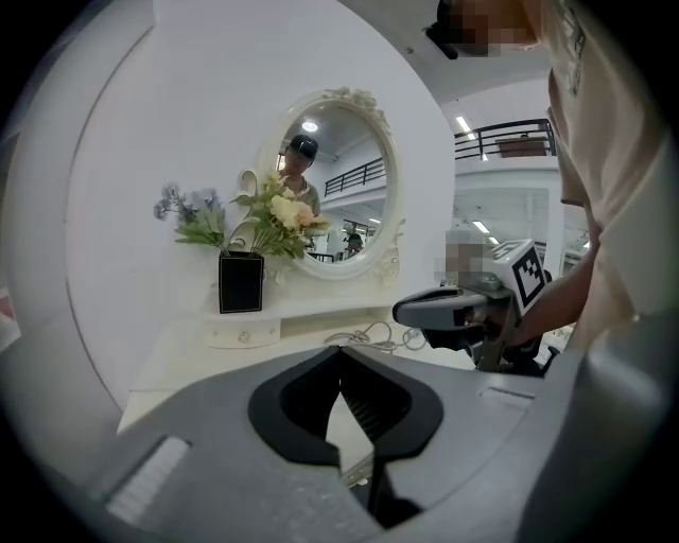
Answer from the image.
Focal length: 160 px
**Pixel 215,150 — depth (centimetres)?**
29.3

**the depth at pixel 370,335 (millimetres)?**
483

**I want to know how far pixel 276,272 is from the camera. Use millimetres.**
448

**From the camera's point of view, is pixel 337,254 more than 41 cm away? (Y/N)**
Y

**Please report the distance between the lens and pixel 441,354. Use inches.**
15.9

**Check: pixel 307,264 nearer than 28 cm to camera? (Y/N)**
N

